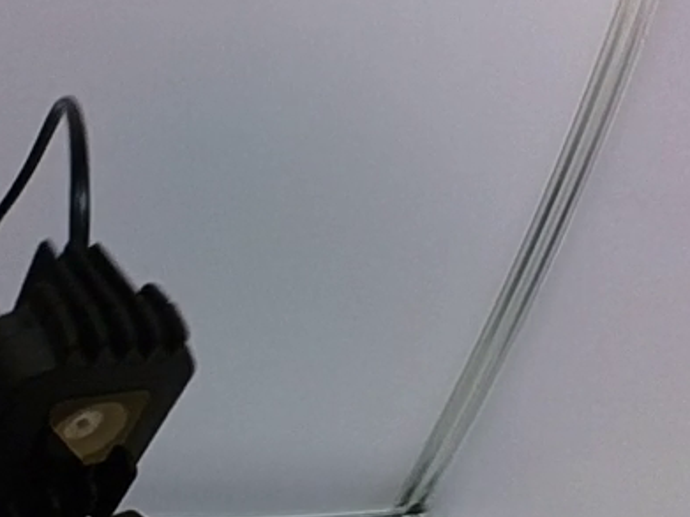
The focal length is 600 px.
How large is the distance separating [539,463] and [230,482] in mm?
367

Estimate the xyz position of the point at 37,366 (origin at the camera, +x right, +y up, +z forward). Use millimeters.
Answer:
(-41, -14, 73)

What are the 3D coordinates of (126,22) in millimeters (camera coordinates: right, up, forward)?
(-172, 188, 430)

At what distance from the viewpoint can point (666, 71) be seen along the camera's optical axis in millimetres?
583

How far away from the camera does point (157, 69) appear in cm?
45.7

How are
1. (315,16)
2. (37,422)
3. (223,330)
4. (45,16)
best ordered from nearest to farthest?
(37,422)
(45,16)
(315,16)
(223,330)

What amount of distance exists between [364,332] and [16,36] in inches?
18.01

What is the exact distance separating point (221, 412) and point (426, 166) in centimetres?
33.7

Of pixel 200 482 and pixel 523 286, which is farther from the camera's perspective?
pixel 523 286

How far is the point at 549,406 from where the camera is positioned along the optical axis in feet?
2.169

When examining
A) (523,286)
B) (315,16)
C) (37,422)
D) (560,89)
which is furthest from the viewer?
(523,286)

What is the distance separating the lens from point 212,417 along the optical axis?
24.52 inches

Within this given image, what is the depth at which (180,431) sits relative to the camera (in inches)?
24.21

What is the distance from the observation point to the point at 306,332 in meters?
0.627

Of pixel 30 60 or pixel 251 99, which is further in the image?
pixel 251 99

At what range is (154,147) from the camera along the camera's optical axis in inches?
19.04

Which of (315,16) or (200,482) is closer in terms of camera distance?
(315,16)

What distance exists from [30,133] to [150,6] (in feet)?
0.459

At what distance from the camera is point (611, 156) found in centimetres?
64.0

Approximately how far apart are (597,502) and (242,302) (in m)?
0.431

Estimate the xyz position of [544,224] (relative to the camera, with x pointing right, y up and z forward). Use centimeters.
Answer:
(23.7, 4.0, 68.9)

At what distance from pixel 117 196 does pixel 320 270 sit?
215mm

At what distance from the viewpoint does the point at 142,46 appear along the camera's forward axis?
1.456 feet
